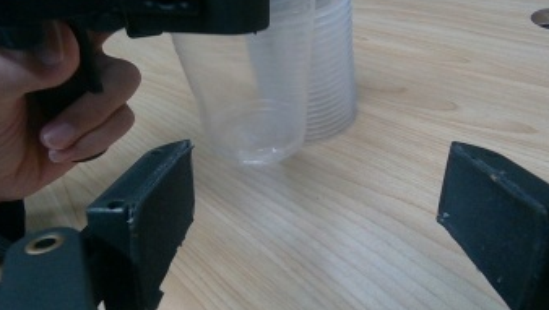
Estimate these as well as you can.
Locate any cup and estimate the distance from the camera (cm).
(x=250, y=91), 14.5 cm
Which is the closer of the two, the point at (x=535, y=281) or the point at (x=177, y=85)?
The point at (x=535, y=281).
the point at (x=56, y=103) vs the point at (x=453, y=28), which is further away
The point at (x=453, y=28).
